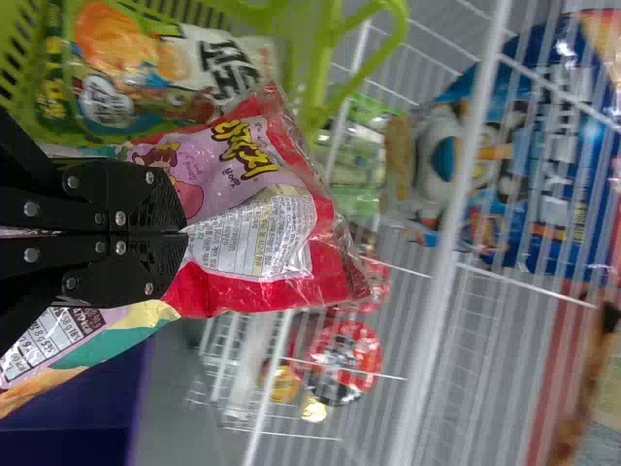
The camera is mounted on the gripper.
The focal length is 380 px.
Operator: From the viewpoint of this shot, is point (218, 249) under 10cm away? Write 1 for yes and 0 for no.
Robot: 0
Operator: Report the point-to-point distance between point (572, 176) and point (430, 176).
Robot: 15.0cm
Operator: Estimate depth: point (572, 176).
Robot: 37.7cm
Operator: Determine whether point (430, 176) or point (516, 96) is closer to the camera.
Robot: point (516, 96)
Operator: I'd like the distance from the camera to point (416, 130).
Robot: 50.2cm
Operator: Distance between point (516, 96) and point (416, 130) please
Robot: 12.5cm
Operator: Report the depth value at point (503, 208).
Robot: 40.6cm
